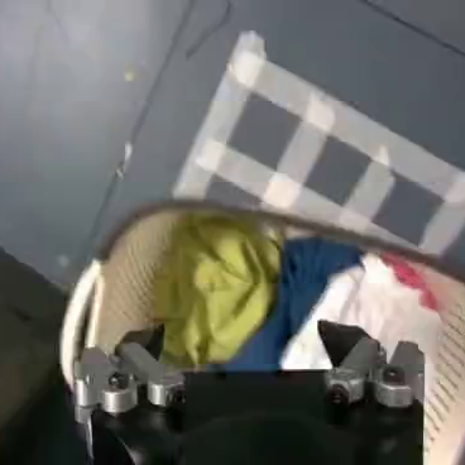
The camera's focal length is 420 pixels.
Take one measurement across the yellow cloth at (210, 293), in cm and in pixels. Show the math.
Real size ≈ 15.2 cm
Endpoints: (156, 280), (270, 308)
Apparent size = √((270 - 156)² + (308 - 280)²) = 117 px
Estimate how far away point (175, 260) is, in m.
0.536
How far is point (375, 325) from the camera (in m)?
0.513
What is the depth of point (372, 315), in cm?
51.9
